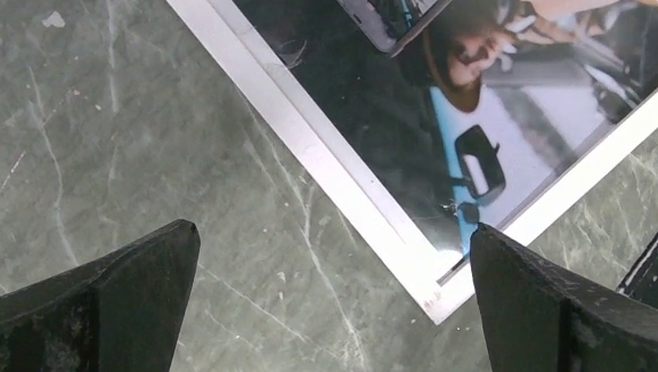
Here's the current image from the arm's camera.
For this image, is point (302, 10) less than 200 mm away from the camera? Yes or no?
no
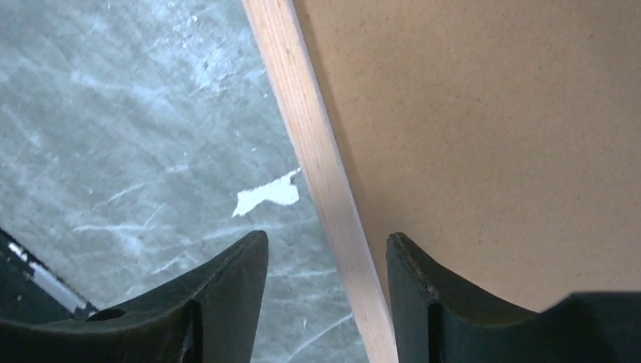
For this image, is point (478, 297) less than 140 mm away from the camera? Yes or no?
yes
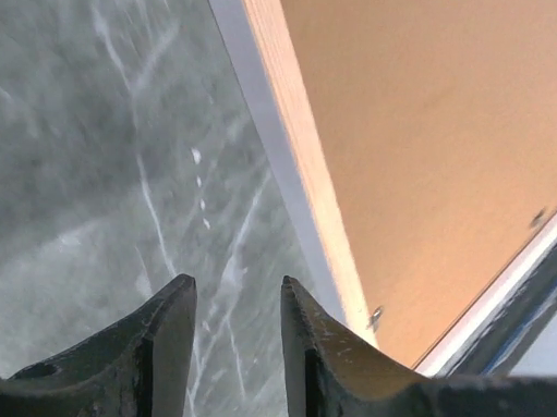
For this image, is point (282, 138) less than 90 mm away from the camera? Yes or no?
no
